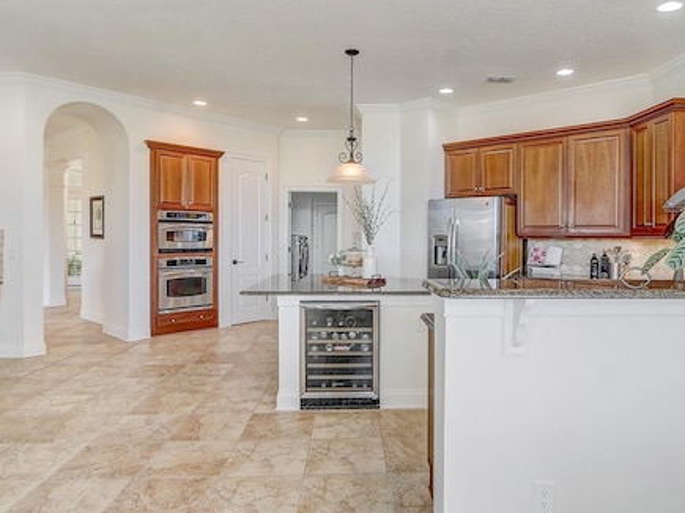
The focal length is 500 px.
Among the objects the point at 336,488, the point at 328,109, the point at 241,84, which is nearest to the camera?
the point at 336,488

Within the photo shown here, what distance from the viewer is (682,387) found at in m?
1.85

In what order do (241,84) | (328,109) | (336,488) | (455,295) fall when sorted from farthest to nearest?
(328,109) → (241,84) → (336,488) → (455,295)

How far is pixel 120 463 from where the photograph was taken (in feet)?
9.86

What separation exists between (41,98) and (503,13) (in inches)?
182

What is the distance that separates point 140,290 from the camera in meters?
6.17

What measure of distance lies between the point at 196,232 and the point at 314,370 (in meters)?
3.40

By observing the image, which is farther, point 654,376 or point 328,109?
point 328,109

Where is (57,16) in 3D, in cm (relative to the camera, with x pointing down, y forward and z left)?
(-170, 364, 200)

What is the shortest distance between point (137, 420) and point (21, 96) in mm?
3609

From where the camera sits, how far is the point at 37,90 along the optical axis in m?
5.26

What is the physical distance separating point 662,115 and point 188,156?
5235 millimetres

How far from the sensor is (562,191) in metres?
4.78

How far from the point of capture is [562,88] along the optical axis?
5008 millimetres

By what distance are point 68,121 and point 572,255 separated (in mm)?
6906

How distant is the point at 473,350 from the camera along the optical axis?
6.02 ft

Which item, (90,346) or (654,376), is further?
(90,346)

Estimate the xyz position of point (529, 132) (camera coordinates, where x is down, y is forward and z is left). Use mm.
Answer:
(-1274, 4981, -1936)

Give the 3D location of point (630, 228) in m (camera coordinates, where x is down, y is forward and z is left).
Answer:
(-0.25, 4.27, -2.57)

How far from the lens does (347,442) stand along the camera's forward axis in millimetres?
3223

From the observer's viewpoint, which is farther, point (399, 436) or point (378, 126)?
point (378, 126)

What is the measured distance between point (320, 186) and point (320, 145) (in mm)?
625

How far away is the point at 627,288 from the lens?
1.79 m
